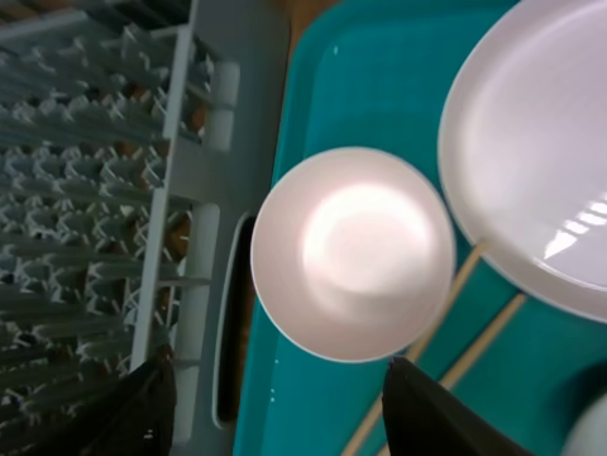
(1) From the wrist camera view, how far is the chopstick at (467,360) from the fingertips?
(a) 298mm
(b) 182mm
Solution: b
